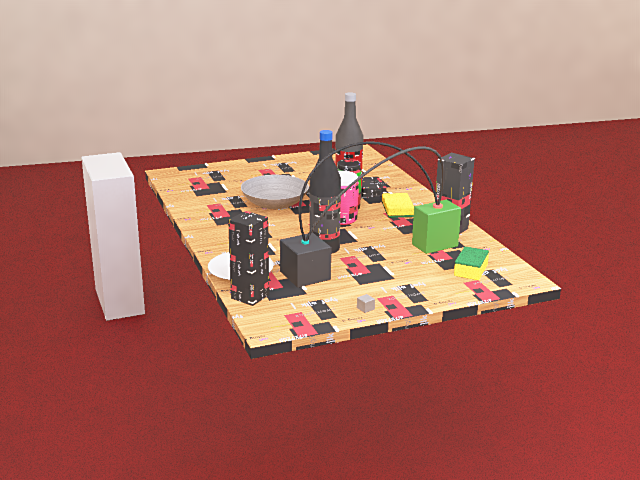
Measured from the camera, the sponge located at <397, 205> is 240 centimeters away.
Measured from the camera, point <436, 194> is 228 centimeters away.
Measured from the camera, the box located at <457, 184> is 223 centimeters away.
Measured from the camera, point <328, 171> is 211 centimeters away.
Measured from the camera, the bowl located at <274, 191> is 253 centimeters away.
